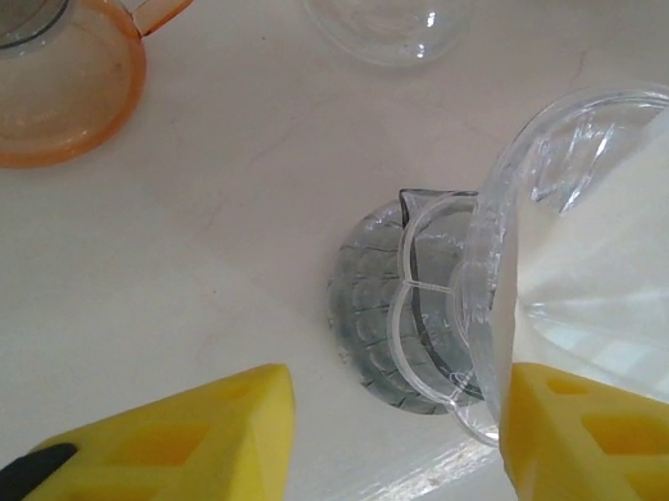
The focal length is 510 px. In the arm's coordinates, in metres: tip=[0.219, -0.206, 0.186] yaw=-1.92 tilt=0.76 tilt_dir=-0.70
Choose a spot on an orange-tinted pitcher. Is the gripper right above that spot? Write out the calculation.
Orange-tinted pitcher: pixel (55, 74)
Spot straight below the gripper: (294, 353)
Gap right in the image: about -0.121 m
Gap up in the image: about 0.134 m
Image right, in the arm's axes = (cos(yaw), sin(yaw)) = (cos(-1.92), sin(-1.92)) = (-0.342, -0.940)
Image up, in the arm's axes = (-sin(yaw), cos(yaw)) = (0.940, -0.342)
Move = gap right * image right + gap up * image up = -0.121 * (-0.342, -0.940) + 0.134 * (0.940, -0.342) = (0.167, 0.068) m
Goal = tip + move = (0.219, -0.206) + (0.167, 0.068) = (0.386, -0.138) m
Distance to move = sqrt(0.167^2 + 0.068^2) = 0.180 m
Lined up (within 0.02 m)? 0.180 >= 0.02, so no
